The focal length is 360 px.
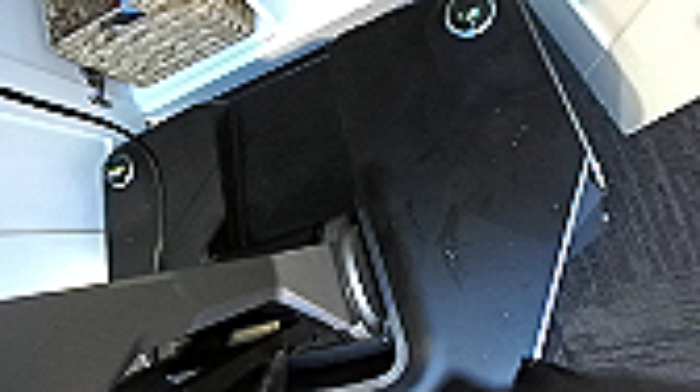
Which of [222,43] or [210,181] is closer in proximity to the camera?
[210,181]

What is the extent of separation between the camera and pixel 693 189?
551 mm

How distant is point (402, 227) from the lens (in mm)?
403

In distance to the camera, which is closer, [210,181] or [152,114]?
[210,181]

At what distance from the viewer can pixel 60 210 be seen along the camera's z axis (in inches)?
23.61

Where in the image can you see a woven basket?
(147, 35)

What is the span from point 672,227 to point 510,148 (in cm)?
39.0

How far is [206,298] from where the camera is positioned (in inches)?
7.43

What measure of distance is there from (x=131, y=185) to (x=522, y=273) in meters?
0.555

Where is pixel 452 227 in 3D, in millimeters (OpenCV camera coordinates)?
(119, 30, 385)

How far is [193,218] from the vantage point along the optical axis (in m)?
0.511

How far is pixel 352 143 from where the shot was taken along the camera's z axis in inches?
17.50

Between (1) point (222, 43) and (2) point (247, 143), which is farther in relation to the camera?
(1) point (222, 43)

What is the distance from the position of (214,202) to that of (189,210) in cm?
4.4

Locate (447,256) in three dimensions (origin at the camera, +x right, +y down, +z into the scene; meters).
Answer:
(0.113, 0.060, 0.381)

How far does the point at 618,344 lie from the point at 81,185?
0.933 meters

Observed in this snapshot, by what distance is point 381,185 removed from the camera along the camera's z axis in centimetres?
42.1

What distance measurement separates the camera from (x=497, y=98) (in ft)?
1.286
